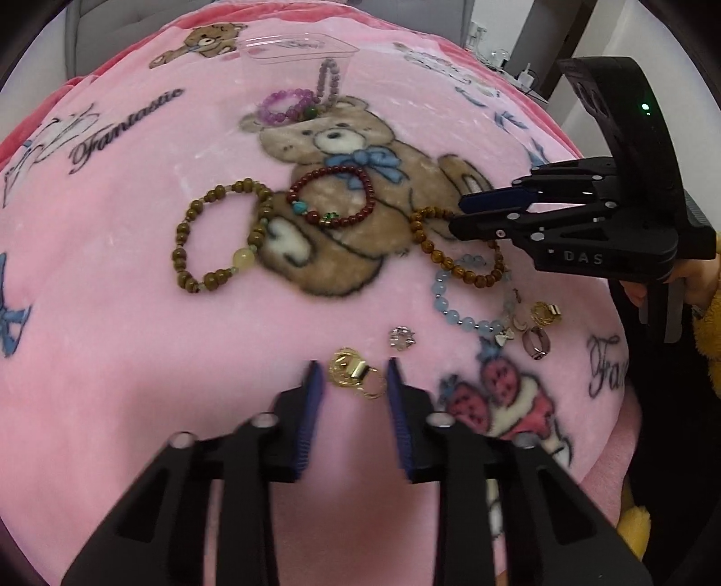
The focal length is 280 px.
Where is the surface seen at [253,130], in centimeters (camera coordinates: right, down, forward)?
(-8.9, -14.8, 19.3)

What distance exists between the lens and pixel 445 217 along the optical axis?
17.6 centimetres

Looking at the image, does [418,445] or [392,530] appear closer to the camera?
[418,445]

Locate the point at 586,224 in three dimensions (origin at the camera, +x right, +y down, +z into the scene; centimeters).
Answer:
(11.1, -3.8, 9.6)

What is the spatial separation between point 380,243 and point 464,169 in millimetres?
125

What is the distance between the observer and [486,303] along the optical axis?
15.2 cm

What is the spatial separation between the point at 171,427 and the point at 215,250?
0.093 metres

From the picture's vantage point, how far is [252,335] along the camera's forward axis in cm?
12.0

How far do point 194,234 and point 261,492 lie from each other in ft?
0.454

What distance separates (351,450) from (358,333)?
0.178 feet

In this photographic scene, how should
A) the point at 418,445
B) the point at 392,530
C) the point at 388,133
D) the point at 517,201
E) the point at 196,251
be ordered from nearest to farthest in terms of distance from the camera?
the point at 418,445 → the point at 392,530 → the point at 196,251 → the point at 517,201 → the point at 388,133

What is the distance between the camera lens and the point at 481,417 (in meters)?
0.122

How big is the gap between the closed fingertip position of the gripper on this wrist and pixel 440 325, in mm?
50

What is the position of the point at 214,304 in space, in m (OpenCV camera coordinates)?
(-0.069, 0.001, 0.122)

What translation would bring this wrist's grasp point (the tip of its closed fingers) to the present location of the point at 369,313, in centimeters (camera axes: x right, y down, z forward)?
(0.7, -3.0, 0.6)

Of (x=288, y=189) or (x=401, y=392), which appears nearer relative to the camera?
(x=401, y=392)

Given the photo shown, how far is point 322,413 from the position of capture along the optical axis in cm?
11.1

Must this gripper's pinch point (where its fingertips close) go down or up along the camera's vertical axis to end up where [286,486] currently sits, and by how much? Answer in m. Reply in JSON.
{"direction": "down", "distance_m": 0.041}

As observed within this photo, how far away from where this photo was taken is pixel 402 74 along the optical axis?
0.964 ft

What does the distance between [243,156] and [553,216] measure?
0.207 meters

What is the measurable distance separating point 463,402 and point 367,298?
2.81 inches

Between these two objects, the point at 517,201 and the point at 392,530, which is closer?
the point at 392,530

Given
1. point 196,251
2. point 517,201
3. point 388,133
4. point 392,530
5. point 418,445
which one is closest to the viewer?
point 418,445

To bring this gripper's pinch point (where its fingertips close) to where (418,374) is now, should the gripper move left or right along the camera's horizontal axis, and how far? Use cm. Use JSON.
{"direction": "right", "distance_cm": 3.0}

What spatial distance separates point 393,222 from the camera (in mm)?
165

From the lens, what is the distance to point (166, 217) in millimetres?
140

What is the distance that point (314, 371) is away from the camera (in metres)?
0.111
